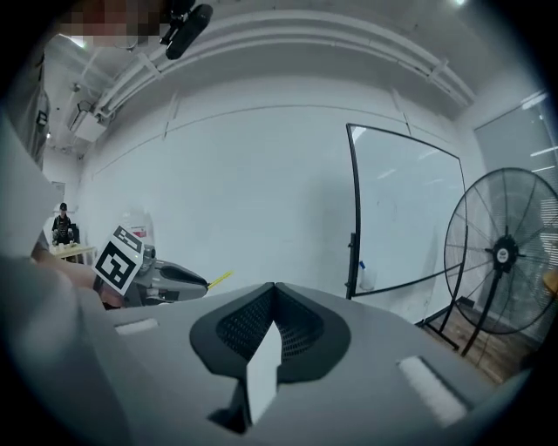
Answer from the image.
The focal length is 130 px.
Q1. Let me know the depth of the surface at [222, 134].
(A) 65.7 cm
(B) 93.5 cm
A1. B

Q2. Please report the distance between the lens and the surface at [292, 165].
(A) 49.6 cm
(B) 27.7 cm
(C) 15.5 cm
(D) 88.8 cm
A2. D

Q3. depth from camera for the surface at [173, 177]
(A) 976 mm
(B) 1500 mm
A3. A

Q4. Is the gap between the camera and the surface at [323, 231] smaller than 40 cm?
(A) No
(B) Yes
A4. A

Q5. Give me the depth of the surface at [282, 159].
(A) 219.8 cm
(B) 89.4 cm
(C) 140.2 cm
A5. B

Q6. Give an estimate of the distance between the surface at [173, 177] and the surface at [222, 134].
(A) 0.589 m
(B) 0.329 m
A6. A

